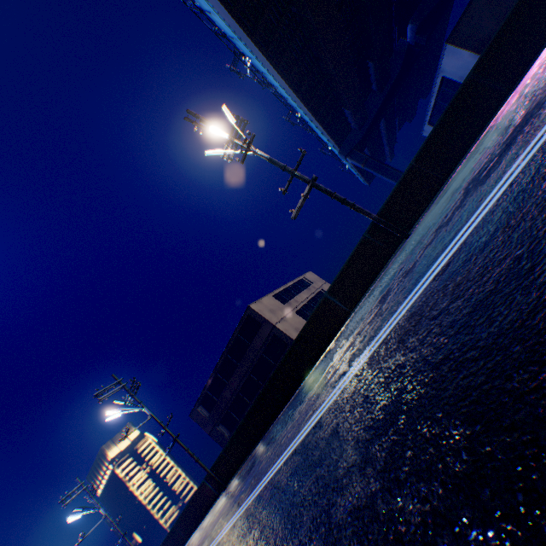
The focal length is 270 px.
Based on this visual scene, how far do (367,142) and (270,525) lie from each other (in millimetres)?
48618

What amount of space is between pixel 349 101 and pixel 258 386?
32714mm

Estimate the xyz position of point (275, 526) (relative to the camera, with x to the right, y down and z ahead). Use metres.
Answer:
(0.02, 2.08, 2.23)

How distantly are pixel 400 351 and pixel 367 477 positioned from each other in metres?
1.03

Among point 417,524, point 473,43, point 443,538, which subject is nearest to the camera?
point 443,538

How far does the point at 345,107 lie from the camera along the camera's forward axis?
33.5m

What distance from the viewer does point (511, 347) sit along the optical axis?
1.00 m

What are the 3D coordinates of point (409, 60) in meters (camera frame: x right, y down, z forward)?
(19.23, -29.90, 38.34)

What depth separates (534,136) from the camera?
2568mm

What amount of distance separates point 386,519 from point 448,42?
23636mm

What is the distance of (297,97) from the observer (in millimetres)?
24812

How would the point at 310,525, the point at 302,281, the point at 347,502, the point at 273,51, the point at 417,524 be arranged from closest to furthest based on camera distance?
1. the point at 417,524
2. the point at 347,502
3. the point at 310,525
4. the point at 273,51
5. the point at 302,281

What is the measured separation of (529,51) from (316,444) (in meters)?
11.5

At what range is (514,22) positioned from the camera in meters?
7.70

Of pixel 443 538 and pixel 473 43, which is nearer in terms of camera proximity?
pixel 443 538

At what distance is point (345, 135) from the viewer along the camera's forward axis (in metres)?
41.4

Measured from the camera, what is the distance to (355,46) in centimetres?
2769

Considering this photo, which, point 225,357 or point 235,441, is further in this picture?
point 225,357

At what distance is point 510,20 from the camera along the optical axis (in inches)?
304

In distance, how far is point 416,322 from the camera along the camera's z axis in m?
2.26

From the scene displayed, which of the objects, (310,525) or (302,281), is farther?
(302,281)

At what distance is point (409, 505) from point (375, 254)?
32.8ft

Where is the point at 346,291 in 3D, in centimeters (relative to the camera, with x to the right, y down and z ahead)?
(295, 73, 1091)
